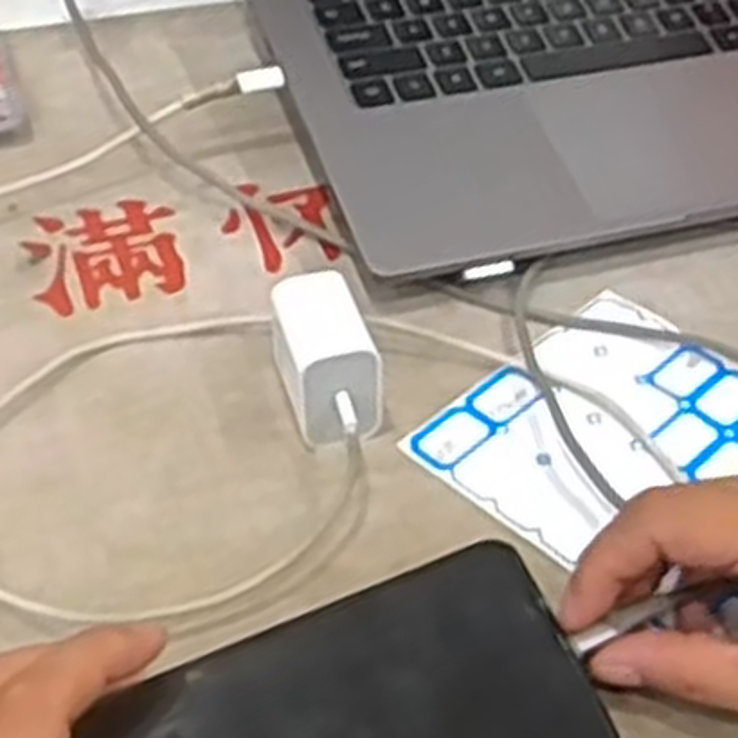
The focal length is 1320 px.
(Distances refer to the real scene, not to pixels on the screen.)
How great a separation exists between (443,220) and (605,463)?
0.119 metres

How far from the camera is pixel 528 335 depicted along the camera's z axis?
1.605ft

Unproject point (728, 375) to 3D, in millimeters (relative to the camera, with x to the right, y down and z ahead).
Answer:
(134, 2, 484)

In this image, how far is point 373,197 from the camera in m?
0.518

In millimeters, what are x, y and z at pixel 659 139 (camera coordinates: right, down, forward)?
(124, -98, 556)

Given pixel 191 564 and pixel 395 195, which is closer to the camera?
pixel 191 564

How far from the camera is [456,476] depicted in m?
0.447

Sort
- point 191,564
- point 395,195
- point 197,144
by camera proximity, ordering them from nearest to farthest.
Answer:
1. point 191,564
2. point 395,195
3. point 197,144

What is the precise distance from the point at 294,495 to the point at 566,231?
0.520 feet

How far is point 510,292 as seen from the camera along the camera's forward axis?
51.7 cm

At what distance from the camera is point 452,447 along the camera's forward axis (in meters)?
0.455

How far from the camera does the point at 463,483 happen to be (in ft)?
1.457

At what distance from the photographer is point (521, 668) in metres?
0.359

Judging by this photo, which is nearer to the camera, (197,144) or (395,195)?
(395,195)

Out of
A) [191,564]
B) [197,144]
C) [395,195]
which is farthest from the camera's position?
[197,144]

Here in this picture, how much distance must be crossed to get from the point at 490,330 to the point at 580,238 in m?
0.055

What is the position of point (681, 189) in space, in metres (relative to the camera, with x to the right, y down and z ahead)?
(0.128, -0.073, 0.534)

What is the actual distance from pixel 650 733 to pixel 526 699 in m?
0.047

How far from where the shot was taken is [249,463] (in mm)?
450

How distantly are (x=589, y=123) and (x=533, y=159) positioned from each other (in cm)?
3.7

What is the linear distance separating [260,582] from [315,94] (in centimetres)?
23.2

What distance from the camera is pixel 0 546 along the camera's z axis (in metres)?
0.424

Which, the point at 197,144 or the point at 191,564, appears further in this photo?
the point at 197,144
